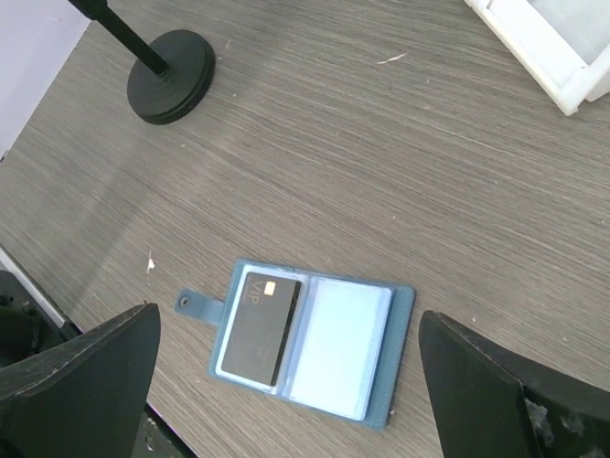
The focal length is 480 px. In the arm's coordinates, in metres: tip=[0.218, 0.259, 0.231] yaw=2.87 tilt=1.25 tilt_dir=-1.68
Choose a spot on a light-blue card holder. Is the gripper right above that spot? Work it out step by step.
Light-blue card holder: at (348, 331)
Where the gripper would land: (421, 382)
Gap right in the picture ≈ -0.048 m
Gap up in the picture ≈ 0.038 m
Picture right, in the arm's axes = (cos(yaw), sin(yaw)) = (cos(2.87), sin(2.87)) = (-0.963, 0.268)
Picture up, in the arm's axes = (-sin(yaw), cos(yaw)) = (-0.268, -0.963)
Move = gap right · picture right + gap up · picture up = -0.048 · (-0.963, 0.268) + 0.038 · (-0.268, -0.963) = (0.036, -0.049) m
Target = tip + move = (0.218, 0.259) + (0.036, -0.049) = (0.254, 0.210) m
Distance to move = √(0.036² + (-0.049)²) = 0.061 m
Lined up (within 0.02 m)? 0.061 ≥ 0.02, so no
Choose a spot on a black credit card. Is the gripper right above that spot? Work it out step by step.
Black credit card: at (260, 330)
Where the gripper would land: (421, 382)
Gap right in the picture ≈ -0.123 m
Gap up in the picture ≈ 0.045 m
Picture right, in the arm's axes = (cos(yaw), sin(yaw)) = (cos(2.87), sin(2.87)) = (-0.963, 0.268)
Picture up, in the arm's axes = (-sin(yaw), cos(yaw)) = (-0.268, -0.963)
Move = gap right · picture right + gap up · picture up = -0.123 · (-0.963, 0.268) + 0.045 · (-0.268, -0.963) = (0.106, -0.076) m
Target = tip + move = (0.218, 0.259) + (0.106, -0.076) = (0.324, 0.183) m
Distance to move = √(0.106² + (-0.076)²) = 0.130 m
Lined up (within 0.02 m)? 0.130 ≥ 0.02, so no
